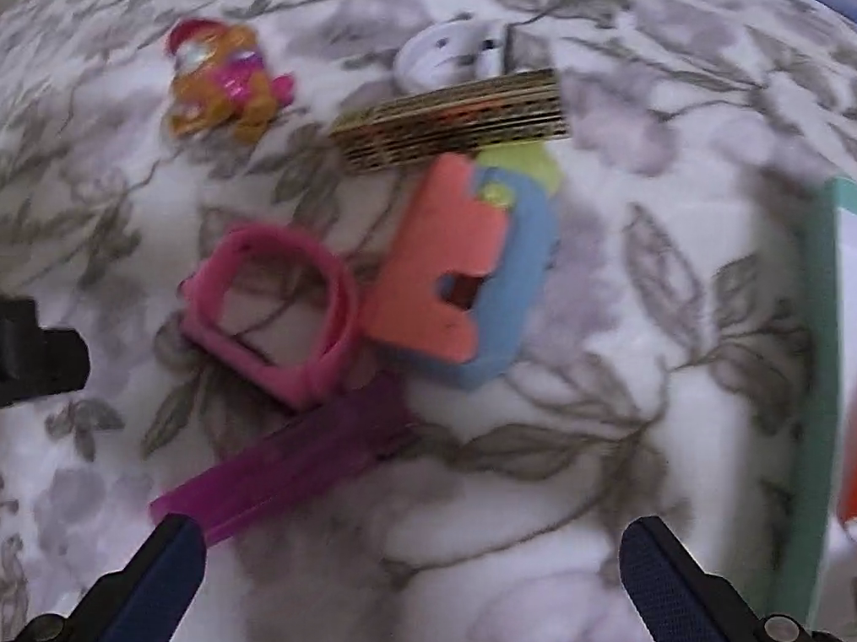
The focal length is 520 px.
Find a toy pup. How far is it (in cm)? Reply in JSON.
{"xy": [222, 83], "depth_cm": 18.2}
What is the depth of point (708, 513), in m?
0.124
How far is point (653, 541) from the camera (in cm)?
9.3
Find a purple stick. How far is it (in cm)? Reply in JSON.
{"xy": [285, 471], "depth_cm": 13.3}
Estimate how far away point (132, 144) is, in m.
0.207
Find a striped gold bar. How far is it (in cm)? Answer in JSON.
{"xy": [454, 121], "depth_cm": 15.5}
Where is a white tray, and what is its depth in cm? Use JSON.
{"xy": [827, 365], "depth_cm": 11.2}
